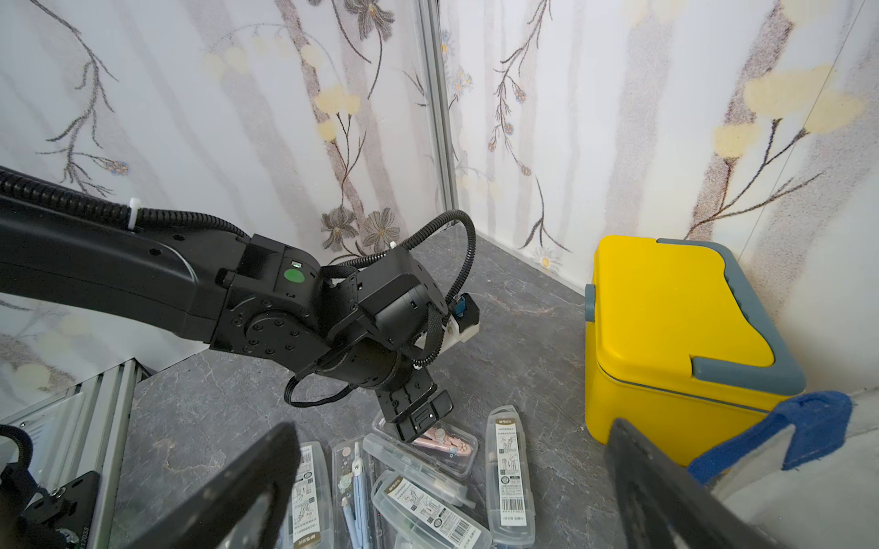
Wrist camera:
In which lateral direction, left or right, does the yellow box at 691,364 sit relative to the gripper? Right, I think.
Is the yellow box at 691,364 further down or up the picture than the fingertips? The yellow box at 691,364 is further up in the picture.
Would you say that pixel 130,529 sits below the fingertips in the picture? Yes.
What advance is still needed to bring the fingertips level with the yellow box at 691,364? Approx. 15.3 cm.
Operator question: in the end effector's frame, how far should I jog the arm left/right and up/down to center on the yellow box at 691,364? You'd move 22.1 cm to the right and 11.2 cm down.
